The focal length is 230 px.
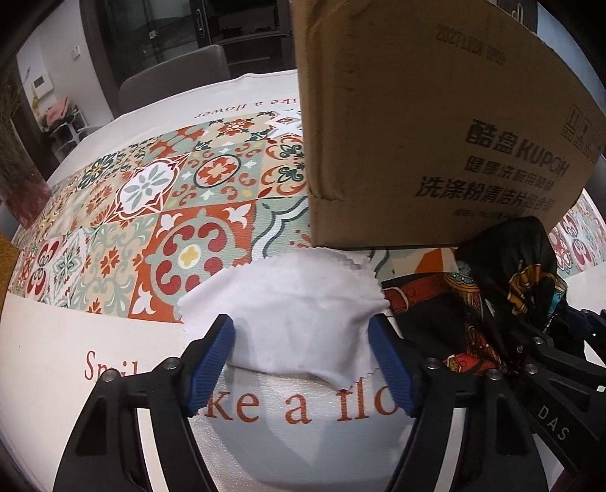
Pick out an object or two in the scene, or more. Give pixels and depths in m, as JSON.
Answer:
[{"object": "white cloth", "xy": [292, 303], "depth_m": 0.133}, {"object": "cardboard box", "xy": [436, 133], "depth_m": 0.072}]

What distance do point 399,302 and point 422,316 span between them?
17 mm

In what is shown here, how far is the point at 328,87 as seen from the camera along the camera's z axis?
0.203ft

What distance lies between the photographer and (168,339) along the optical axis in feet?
0.406

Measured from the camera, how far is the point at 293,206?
0.176m

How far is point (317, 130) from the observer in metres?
0.078

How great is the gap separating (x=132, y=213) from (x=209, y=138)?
0.450ft

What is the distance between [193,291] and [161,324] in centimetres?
3.3

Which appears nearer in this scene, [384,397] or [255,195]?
[384,397]

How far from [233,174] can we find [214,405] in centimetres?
18.8

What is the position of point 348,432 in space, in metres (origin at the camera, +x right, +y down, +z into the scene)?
(0.025, 0.089, 0.093)

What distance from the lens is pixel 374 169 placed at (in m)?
0.091

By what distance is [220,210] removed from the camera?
179 millimetres

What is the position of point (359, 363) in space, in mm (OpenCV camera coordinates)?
(31, 56, 113)

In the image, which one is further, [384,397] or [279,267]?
[279,267]

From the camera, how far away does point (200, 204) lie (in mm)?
185

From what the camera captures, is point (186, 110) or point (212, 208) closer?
point (212, 208)

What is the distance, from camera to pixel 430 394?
0.056m
